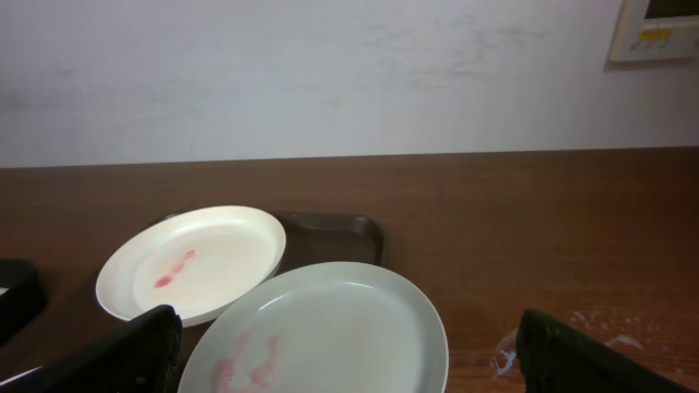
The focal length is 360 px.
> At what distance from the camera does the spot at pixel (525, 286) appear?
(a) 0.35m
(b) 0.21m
(a)
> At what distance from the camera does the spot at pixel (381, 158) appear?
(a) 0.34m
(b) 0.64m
(b)
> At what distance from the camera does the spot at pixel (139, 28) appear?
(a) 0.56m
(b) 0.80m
(a)
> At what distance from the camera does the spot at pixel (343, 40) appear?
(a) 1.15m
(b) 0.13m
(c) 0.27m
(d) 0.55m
(d)
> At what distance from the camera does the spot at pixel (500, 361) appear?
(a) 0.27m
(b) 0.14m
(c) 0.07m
(a)
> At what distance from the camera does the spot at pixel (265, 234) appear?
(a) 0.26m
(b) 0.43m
(b)
